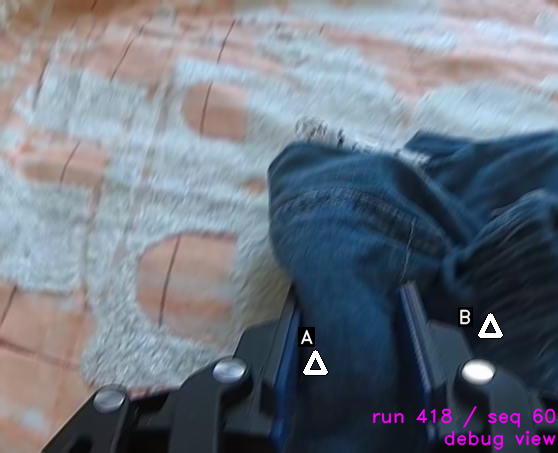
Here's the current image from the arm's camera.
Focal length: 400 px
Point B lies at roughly 110 mm from the camera.
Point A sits 101 mm from the camera.
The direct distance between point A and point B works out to 57 mm.
